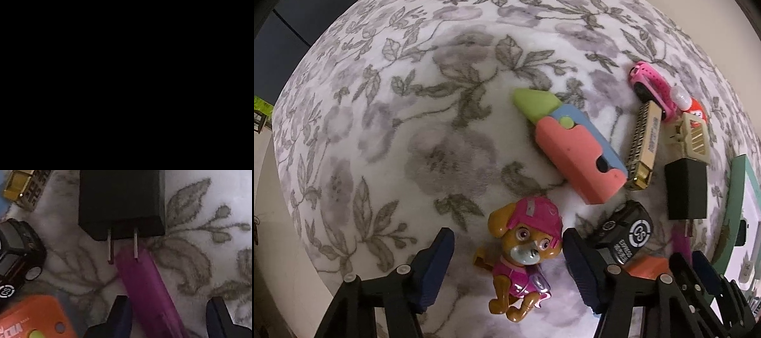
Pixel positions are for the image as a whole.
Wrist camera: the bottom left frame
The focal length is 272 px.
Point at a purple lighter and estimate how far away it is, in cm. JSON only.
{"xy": [162, 318], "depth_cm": 11.8}
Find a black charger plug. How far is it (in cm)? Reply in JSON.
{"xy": [123, 182], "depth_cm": 12.1}
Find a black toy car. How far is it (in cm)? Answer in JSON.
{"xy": [0, 270], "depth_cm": 11.7}
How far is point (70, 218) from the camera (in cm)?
14.8
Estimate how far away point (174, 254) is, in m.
0.14
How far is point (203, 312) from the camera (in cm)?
12.7
